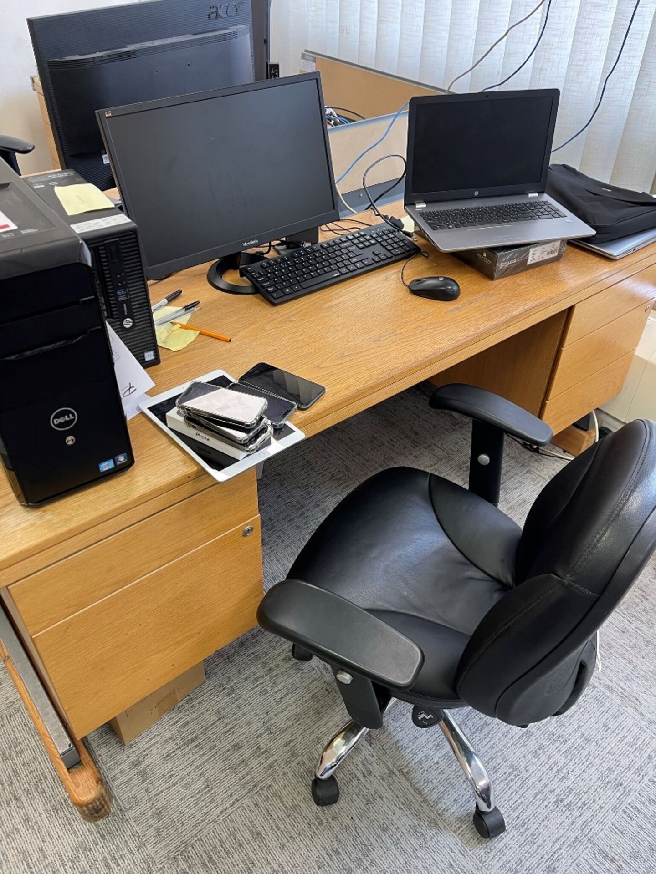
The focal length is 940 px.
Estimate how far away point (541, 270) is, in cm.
228.3
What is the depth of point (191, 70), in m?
2.261
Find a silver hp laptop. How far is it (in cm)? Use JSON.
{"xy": [484, 170], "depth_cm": 234.5}
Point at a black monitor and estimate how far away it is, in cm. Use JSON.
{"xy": [221, 170], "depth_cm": 204.1}
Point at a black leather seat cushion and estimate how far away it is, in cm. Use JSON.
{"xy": [416, 564], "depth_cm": 190.2}
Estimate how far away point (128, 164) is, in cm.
191.9
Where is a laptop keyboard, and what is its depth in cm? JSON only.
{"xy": [491, 214], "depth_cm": 231.5}
